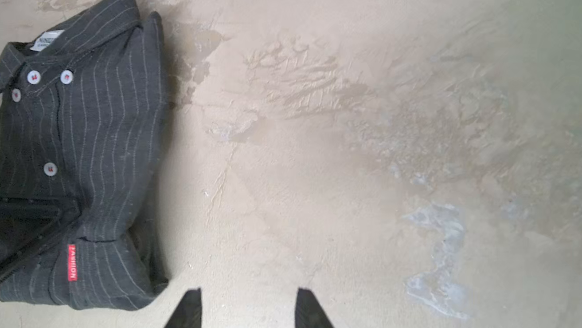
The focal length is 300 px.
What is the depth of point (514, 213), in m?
0.166
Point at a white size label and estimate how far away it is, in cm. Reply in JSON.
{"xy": [50, 36], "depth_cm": 27.2}
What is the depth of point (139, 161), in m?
0.231
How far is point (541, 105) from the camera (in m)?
0.169
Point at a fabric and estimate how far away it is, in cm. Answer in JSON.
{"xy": [83, 109], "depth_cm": 26.4}
